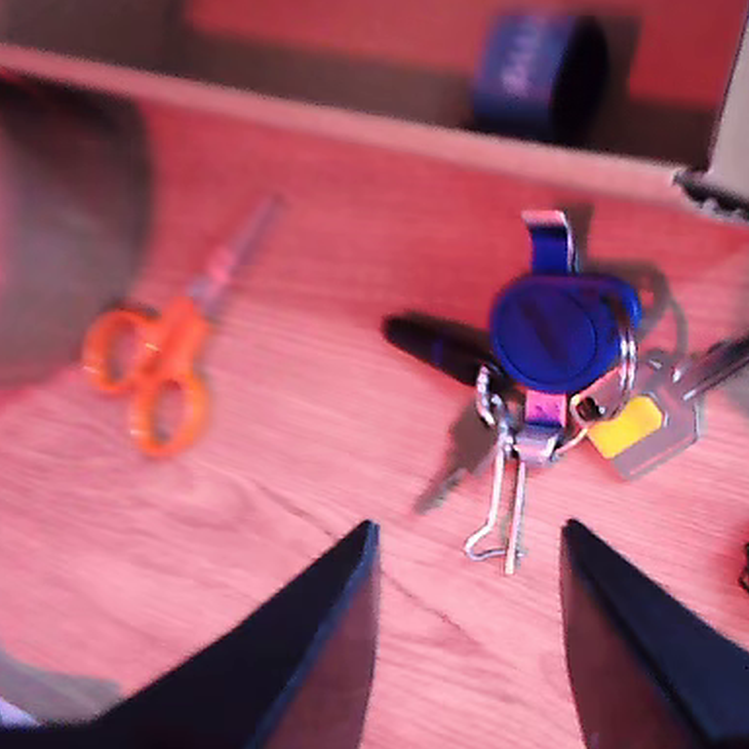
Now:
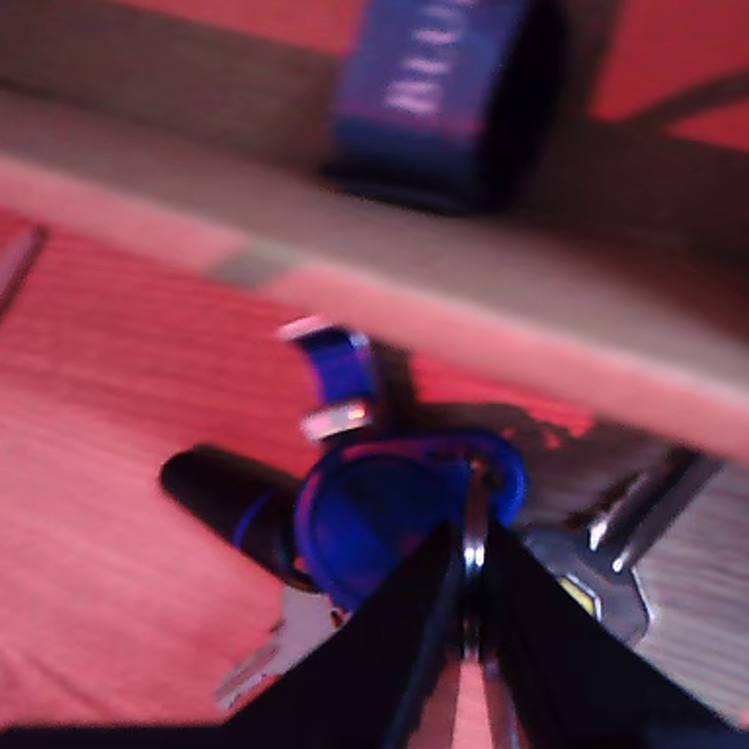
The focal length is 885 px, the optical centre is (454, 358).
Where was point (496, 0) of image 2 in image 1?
[558, 23]
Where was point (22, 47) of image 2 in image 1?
[273, 80]
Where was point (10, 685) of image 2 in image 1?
[246, 509]
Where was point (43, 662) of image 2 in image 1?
[271, 489]
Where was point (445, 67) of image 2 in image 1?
[534, 59]
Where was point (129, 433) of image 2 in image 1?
[334, 325]
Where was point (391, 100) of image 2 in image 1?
[504, 80]
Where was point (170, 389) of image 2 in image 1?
[362, 292]
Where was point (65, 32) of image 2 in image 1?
[301, 68]
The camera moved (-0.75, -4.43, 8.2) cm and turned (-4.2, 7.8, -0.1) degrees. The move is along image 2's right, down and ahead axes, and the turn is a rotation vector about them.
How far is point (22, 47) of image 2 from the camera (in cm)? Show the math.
In image 1: (273, 80)
Lens distortion: small
Without the rotation = (273, 80) rotated by (4.2, -7.8, 0.1) degrees = (137, -6)
Parallax in x = 137 - 22 = 115 px
Pixels from centre = 137 - 454 = -317 px
Depth = (focal length * move right - pixels from centre * move ahead) / parallax = (885 * (-0.75) - (-317) * 8.2) / 115 = (-663.75 - (-2599.4)) / 115 = 1935.65 / 115 = 16.8 cm
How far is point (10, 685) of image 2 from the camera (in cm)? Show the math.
In image 1: (246, 509)
Lens distortion: small
Without the rotation = (246, 509) rotated by (4.2, -7.8, 0.1) degrees = (116, 447)
Parallax in y = 447 - 685 = -238 px
Pixels from centre = 447 - 358 = 89 px
Depth = (focal length * move down - pixels from centre * move ahead) / parallax = (885 * (-4.43) - 89 * 8.2) / (-238) = (-3920.55 - 729.8) / (-238) = -4650.35 / (-238) = 19.5 cm
